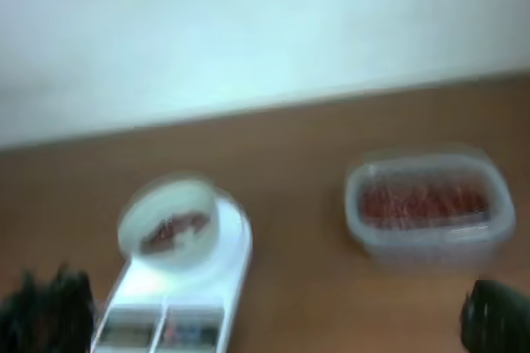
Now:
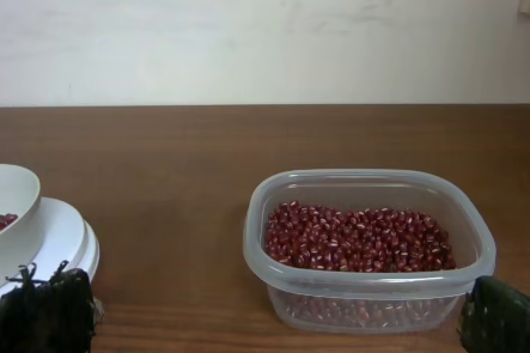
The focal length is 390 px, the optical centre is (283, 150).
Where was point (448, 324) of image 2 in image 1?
[488, 257]
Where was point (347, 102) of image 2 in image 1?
[408, 84]
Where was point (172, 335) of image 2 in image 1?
[308, 275]
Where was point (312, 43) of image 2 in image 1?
[373, 42]
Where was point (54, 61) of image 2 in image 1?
[174, 87]
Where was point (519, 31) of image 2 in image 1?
out of view
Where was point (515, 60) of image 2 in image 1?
out of view
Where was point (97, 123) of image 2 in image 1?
[214, 131]
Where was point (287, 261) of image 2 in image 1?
[376, 225]
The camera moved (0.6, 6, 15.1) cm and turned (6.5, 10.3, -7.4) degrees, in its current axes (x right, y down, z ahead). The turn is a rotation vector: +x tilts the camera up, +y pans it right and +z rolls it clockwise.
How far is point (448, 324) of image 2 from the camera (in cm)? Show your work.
Match in image 1: (488, 257)
Lens distortion: small
With the camera's turn undone = (488, 257) rotated by (-6.5, -10.3, 7.4) degrees = (394, 317)
Shift in x = 394 - 448 = -54 px
Pixels from centre = 394 - 283 = 111 px
Depth = (focal length * move right - pixels from centre * move ahead) / shift = (390 * 0.6 - 111 * 15.1) / (-54) = (234 - 1676.1) / (-54) = -1442.1 / (-54) = 26.7 cm
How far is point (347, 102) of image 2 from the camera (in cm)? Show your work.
Match in image 1: (408, 84)
Lens distortion: small
With the camera's turn undone = (408, 84) rotated by (-6.5, -10.3, 7.4) degrees = (338, 142)
Shift in y = 142 - 102 = 40 px
Pixels from centre = 142 - 150 = -8 px
Depth = (focal length * move down - pixels from centre * move ahead) / shift = (390 * 6 - (-8) * 15.1) / 40 = (2340 - (-120.8)) / 40 = 2460.8 / 40 = 61.5 cm
